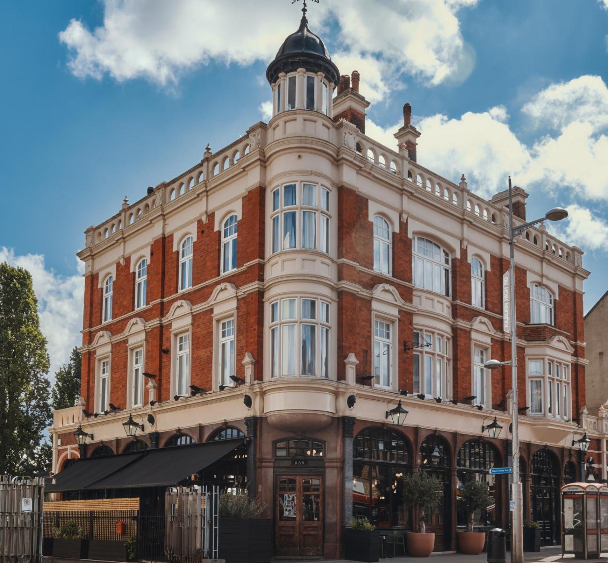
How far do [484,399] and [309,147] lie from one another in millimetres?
11699

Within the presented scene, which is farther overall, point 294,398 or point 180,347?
point 180,347

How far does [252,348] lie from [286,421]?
268 centimetres

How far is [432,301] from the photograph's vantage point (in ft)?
94.6

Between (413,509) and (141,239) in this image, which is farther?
(141,239)

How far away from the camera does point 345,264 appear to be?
2573cm

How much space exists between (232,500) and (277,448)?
3332 millimetres

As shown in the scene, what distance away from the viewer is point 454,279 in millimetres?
30418

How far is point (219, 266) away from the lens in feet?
92.0

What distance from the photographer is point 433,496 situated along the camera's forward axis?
84.7 ft

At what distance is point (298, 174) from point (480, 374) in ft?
35.3

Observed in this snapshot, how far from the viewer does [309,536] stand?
23.8 meters

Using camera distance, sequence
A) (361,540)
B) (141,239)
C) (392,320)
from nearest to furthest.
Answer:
(361,540) → (392,320) → (141,239)

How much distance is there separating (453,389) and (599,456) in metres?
10.8

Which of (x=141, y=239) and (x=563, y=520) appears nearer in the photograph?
(x=563, y=520)

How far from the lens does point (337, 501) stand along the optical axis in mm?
23765

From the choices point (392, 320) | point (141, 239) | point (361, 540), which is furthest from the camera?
point (141, 239)

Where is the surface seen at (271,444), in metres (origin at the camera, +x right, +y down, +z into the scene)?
(-0.94, 4.71, 24.34)

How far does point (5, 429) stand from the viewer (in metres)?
42.7

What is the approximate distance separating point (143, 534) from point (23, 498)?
5.62 m

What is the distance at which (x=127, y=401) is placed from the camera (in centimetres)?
3199

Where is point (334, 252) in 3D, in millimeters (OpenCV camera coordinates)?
(935, -897, 25910)

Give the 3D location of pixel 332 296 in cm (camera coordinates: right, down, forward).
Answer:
(86, 44, 2535)
